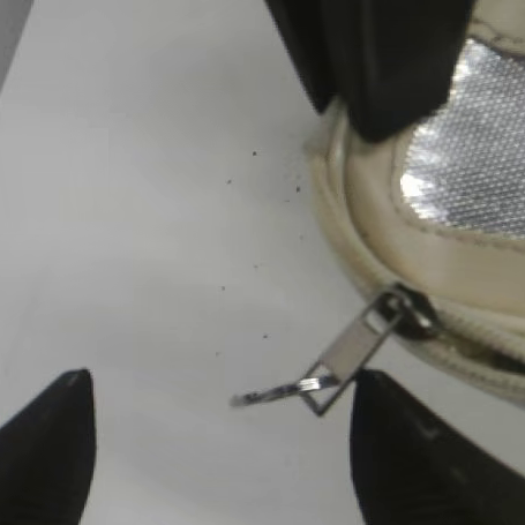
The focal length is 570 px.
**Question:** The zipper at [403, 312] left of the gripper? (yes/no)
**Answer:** No.

